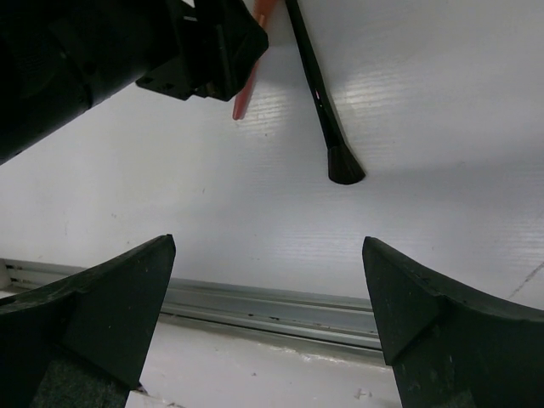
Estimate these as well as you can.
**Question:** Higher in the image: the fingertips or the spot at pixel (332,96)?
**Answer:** the spot at pixel (332,96)

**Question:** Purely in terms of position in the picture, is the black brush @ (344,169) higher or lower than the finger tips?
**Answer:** higher

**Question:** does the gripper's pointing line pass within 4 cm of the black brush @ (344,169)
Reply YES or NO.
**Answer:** NO

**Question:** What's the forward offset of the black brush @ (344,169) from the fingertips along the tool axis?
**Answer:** 11.2 cm

